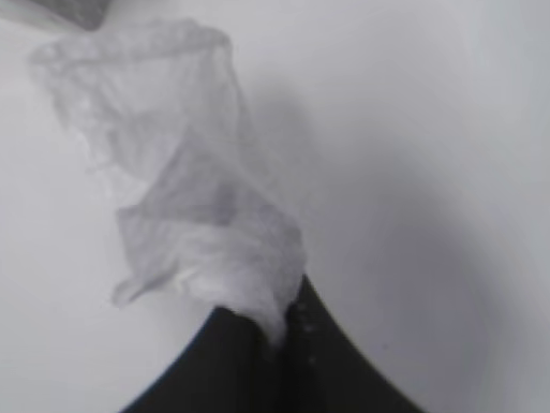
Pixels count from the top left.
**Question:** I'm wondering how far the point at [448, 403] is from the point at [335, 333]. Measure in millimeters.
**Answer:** Around 161 mm, point to point.

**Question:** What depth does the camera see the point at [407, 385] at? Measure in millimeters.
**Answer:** 227 mm or so.

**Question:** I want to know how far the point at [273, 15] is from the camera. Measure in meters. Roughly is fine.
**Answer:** It's about 0.21 m away.

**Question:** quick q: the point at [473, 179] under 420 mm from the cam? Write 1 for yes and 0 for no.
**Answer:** 1

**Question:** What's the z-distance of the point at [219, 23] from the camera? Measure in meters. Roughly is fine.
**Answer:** 0.21 m or so.

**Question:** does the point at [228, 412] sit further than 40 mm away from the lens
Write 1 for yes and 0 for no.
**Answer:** 1

